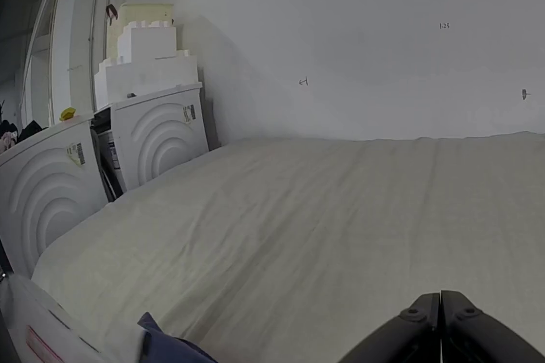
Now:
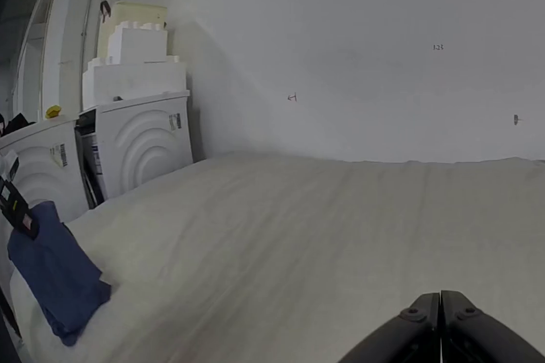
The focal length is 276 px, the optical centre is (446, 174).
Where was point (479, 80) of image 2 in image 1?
[486, 57]
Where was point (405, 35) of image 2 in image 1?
[411, 16]
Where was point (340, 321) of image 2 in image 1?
[352, 282]
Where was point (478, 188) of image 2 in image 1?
[486, 160]
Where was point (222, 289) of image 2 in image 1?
[241, 260]
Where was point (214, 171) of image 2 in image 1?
[229, 157]
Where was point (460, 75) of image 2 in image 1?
[467, 52]
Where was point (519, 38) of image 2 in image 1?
[524, 14]
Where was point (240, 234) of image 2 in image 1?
[258, 211]
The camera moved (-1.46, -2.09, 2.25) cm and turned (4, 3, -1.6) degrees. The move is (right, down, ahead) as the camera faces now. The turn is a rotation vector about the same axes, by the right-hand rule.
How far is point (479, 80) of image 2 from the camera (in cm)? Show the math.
In image 1: (486, 57)
Lens distortion: too large to triangulate
Estimated depth ≈ 108.1 cm
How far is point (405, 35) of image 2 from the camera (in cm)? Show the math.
In image 1: (411, 16)
Lens distortion: too large to triangulate
Estimated depth ≈ 101.7 cm
